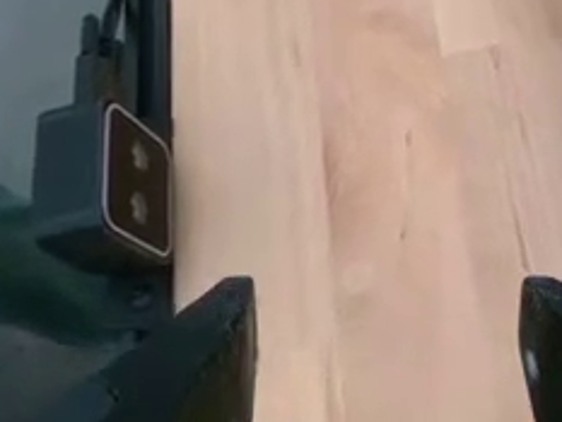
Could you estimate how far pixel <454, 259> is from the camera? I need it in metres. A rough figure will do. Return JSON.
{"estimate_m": 0.26}
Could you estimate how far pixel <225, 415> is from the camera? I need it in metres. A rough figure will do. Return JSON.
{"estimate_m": 0.09}
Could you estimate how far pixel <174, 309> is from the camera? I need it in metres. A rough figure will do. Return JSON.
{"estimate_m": 0.28}
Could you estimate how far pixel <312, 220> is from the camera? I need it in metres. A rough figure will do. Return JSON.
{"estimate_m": 0.28}
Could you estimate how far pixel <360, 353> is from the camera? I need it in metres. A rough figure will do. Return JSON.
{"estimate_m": 0.26}
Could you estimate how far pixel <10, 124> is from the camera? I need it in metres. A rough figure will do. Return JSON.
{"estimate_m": 1.39}
